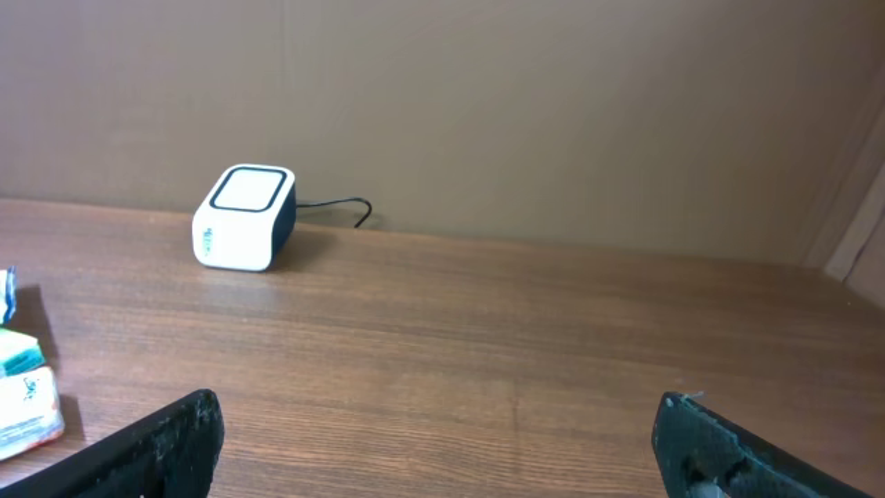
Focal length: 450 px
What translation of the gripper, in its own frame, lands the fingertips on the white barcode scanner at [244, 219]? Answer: 8.4 inches to the left, 4.1 inches down, 15.0 inches forward
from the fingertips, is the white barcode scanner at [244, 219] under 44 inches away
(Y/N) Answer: Y
